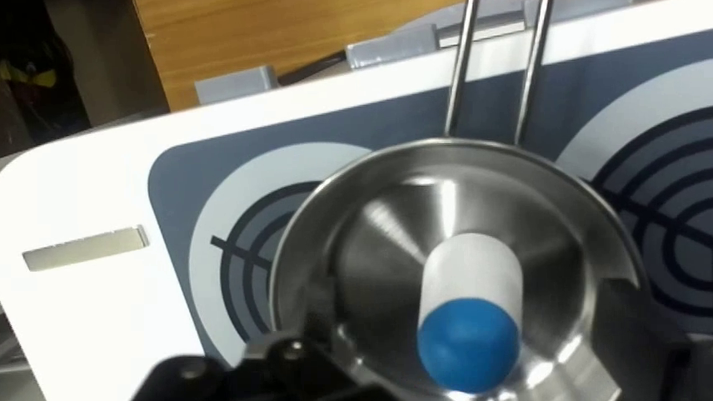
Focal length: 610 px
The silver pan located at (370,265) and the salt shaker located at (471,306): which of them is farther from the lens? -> silver pan
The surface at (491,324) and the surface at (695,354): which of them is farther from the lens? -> surface at (491,324)
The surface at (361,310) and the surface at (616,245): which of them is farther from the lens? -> surface at (361,310)
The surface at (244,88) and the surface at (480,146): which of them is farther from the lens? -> surface at (244,88)
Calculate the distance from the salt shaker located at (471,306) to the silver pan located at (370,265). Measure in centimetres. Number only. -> 5.4
